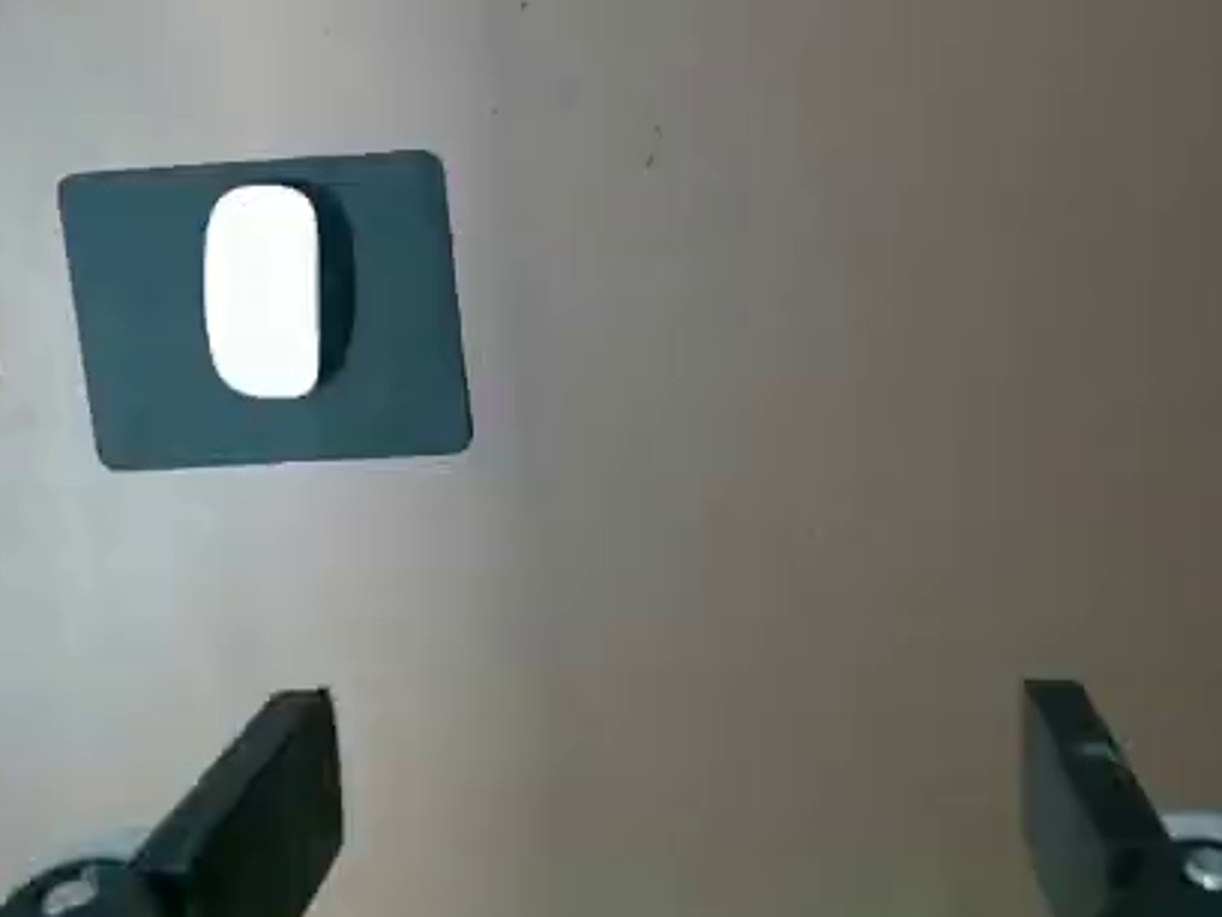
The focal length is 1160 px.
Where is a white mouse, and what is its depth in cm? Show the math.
Position in the image: (259, 244)
Opposite edges: (262, 187), (262, 397)
Span in pixels = 397 - 187 = 210 px
Real span ~ 10.9 cm
Depth = focal length * real span / span in pixels = 1160 * 10.9 / 210 = 60.2 cm
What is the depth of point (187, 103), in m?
0.602
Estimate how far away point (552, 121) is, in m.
0.599
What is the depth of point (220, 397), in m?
0.623
